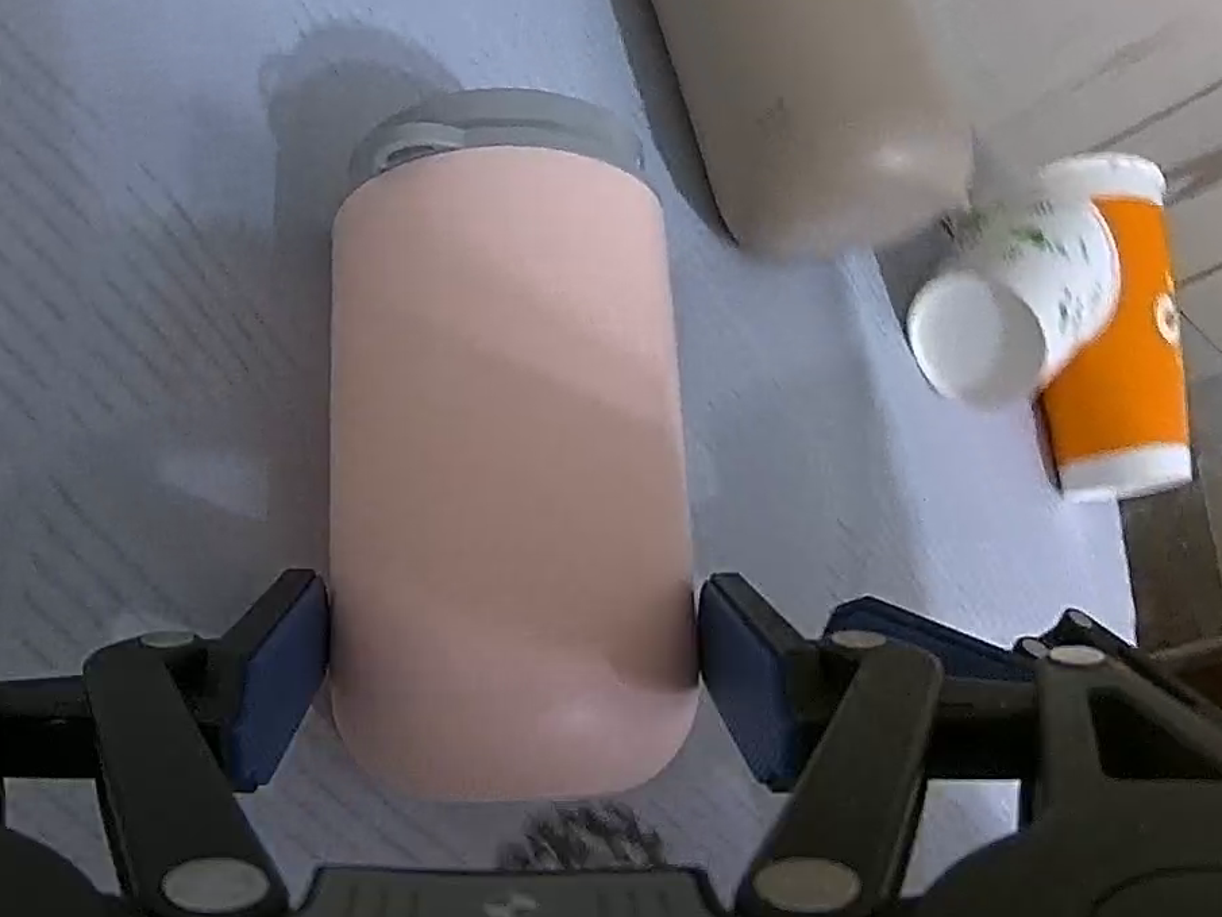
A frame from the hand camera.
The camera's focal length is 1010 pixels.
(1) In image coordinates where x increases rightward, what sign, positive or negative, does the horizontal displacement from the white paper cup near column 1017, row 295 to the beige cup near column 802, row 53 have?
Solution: negative
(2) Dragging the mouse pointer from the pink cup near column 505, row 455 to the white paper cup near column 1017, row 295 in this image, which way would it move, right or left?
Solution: right
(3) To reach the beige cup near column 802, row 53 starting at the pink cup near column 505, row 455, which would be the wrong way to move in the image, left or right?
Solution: left
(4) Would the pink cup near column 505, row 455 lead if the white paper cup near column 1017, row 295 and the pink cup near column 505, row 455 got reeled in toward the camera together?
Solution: yes
